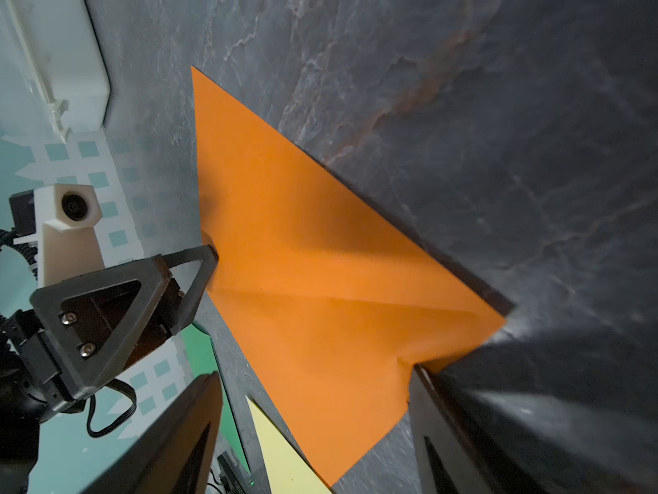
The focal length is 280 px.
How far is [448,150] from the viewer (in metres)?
0.071

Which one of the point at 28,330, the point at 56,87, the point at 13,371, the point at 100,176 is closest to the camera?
the point at 28,330

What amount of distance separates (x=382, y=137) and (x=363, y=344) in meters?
0.077

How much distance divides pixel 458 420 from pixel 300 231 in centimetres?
8.5

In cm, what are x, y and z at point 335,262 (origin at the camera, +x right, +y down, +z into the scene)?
(0.2, 0.6, 11.5)

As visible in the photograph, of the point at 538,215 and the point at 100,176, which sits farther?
the point at 100,176

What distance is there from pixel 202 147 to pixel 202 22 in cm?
6.6

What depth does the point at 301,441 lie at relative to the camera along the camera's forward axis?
0.653ft

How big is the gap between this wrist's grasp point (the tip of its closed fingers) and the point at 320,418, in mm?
85

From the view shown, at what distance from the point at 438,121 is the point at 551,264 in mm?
40

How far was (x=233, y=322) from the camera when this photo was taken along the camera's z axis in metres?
0.239

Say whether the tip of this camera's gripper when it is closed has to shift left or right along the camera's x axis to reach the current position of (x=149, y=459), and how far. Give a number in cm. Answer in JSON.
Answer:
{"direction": "left", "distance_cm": 3.0}

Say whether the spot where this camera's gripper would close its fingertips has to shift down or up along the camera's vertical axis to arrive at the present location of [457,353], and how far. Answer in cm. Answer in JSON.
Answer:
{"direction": "up", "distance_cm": 1.8}

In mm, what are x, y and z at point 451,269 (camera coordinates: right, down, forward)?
(34, 6, 80)

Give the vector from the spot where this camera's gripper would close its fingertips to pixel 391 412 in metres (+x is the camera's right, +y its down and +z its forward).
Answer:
(0.031, 0.015, 0.021)

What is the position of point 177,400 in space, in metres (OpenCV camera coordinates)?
(-0.042, 0.039, 0.073)

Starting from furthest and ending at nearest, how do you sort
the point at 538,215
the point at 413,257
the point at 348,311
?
the point at 348,311 → the point at 413,257 → the point at 538,215

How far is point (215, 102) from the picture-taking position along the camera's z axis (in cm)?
15.0

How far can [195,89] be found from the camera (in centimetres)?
16.3

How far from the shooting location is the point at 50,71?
29.0cm

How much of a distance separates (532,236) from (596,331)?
2.1cm

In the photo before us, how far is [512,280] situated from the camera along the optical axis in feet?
0.231

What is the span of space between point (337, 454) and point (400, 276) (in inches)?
4.99

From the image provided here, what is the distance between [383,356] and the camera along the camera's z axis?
0.366ft

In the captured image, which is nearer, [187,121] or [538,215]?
[538,215]

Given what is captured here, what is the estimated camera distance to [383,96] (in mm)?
79

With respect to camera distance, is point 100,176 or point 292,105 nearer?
point 292,105
